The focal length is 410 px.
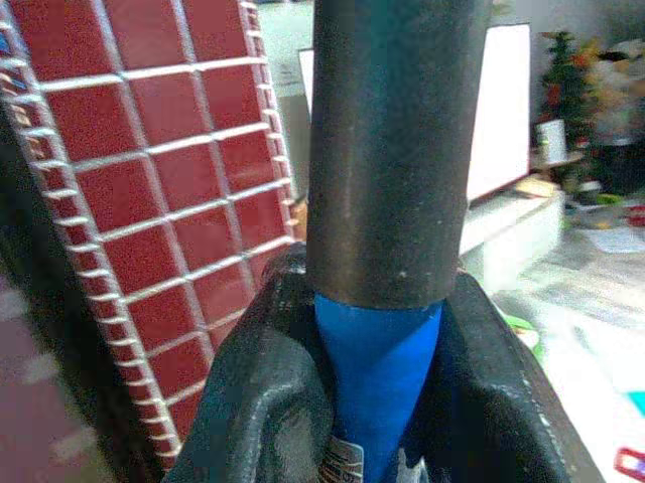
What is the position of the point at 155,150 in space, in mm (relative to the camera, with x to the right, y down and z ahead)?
(-118, -60, 284)

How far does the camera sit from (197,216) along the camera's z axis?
12.32 inches

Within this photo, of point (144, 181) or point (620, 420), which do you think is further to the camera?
point (620, 420)

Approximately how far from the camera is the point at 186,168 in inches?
11.80

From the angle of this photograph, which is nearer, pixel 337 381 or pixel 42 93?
pixel 337 381

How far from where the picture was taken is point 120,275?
288mm

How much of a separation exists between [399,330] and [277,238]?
0.308m

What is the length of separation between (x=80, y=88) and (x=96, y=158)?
0.043 meters

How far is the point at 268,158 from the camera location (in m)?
0.338

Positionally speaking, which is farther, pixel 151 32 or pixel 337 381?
pixel 151 32

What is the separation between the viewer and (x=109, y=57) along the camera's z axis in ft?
0.836

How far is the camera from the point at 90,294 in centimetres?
28.0

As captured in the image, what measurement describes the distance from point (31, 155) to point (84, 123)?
1.39 inches

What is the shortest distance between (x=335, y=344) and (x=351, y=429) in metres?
0.016

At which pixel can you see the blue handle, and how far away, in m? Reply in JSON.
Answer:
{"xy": [378, 391], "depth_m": 0.062}

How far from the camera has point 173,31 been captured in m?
0.273

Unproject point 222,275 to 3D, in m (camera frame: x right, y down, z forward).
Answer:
(-0.084, 0.033, 0.337)

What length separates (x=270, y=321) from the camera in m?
0.063
